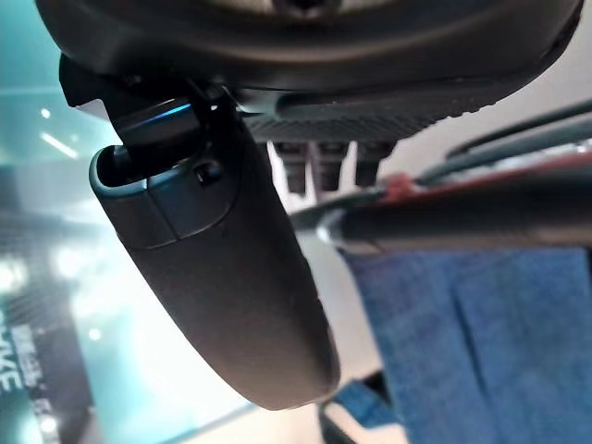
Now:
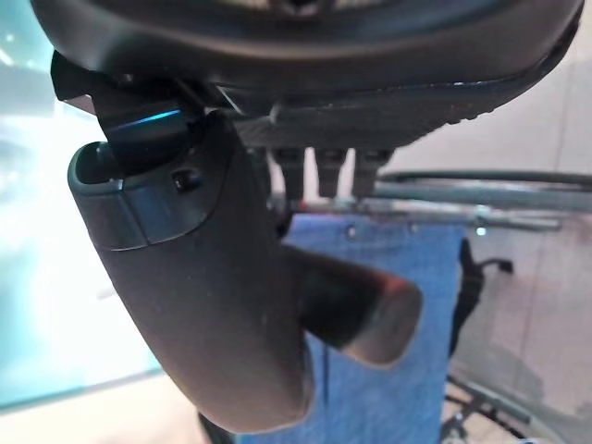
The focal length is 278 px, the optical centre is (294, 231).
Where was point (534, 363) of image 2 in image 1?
out of view
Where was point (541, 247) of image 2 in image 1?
out of view
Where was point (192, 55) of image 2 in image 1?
on the gripper
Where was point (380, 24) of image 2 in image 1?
on the gripper
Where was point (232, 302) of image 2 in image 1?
on the gripper
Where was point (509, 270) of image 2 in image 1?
out of view
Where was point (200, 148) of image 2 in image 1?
on the gripper
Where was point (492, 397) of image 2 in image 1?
out of view
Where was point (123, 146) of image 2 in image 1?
on the gripper
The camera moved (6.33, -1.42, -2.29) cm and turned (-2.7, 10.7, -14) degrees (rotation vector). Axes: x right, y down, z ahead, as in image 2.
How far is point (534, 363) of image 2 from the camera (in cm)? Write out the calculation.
In image 1: out of view, so can't triangulate
Depth by eye ≈ 61.1 cm
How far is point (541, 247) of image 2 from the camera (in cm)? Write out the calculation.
In image 1: out of view, so can't triangulate
Depth by eye ≈ 59.3 cm
